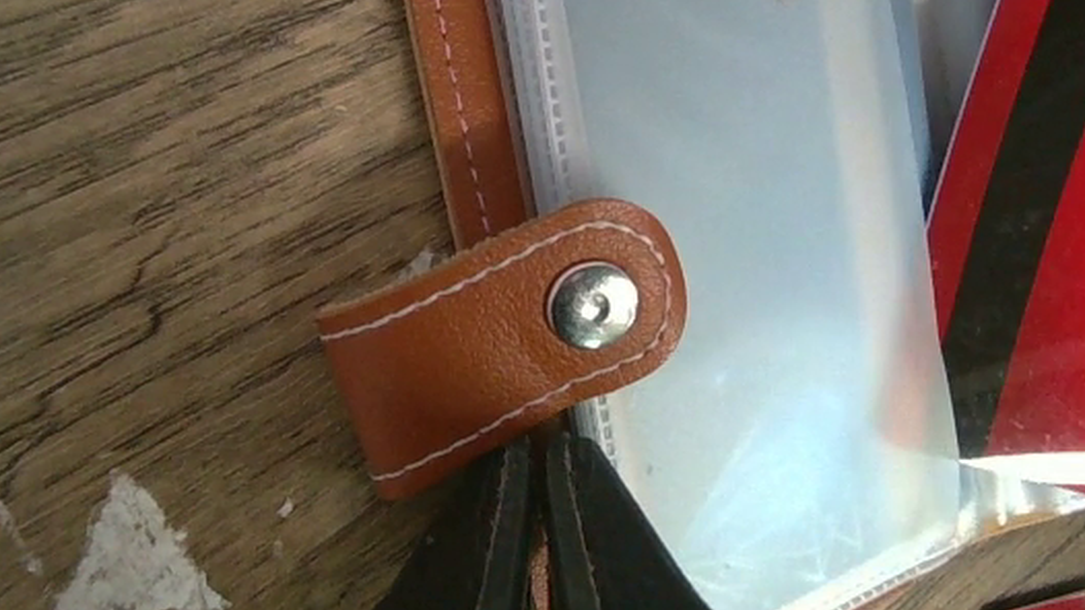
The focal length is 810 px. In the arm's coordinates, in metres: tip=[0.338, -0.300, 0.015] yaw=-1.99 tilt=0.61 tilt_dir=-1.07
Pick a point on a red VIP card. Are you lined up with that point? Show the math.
Red VIP card: at (1059, 295)
Going straight down, the gripper lands at: (539, 488)
Gap right in the image ~ 0.072 m
Gap up in the image ~ 0.020 m
Image right, in the arm's axes = (cos(yaw), sin(yaw)) = (cos(-1.99), sin(-1.99)) = (-0.407, -0.913)
Image up, in the arm's axes = (-sin(yaw), cos(yaw)) = (0.913, -0.407)
Move = gap right * image right + gap up * image up = 0.072 * (-0.407, -0.913) + 0.020 * (0.913, -0.407) = (-0.011, -0.074) m
New position = tip + move = (0.338, -0.300) + (-0.011, -0.074) = (0.327, -0.374) m
Distance to move = sqrt((-0.011)**2 + (-0.074)**2) = 0.075 m
Lined up (within 0.02 m)? 0.075 >= 0.02, so no
